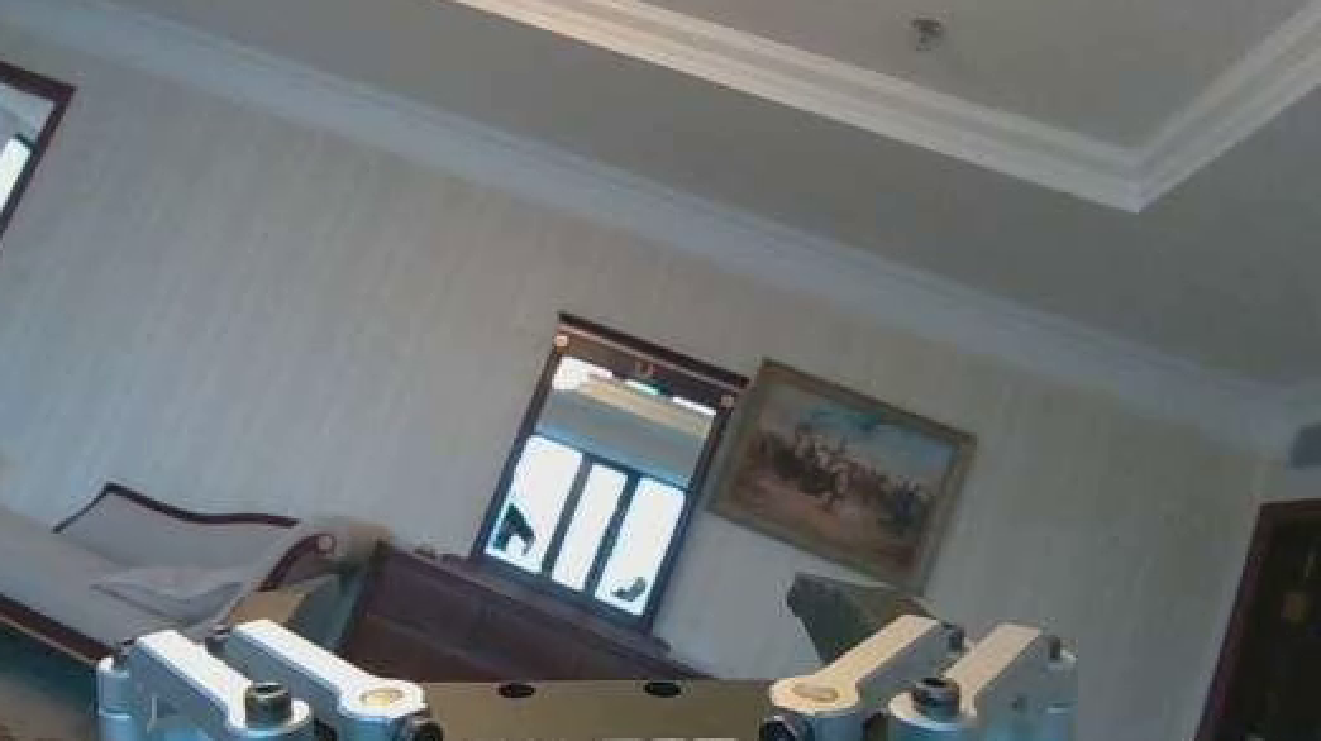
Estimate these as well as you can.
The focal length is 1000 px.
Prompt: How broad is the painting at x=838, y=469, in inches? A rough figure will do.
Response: Roughly 33 in.

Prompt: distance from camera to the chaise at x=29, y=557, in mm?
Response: Roughly 3117 mm.

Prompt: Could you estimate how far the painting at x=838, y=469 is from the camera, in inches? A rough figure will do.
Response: Roughly 141 in.

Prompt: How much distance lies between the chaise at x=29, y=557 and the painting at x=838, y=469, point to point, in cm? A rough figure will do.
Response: Roughly 274 cm.

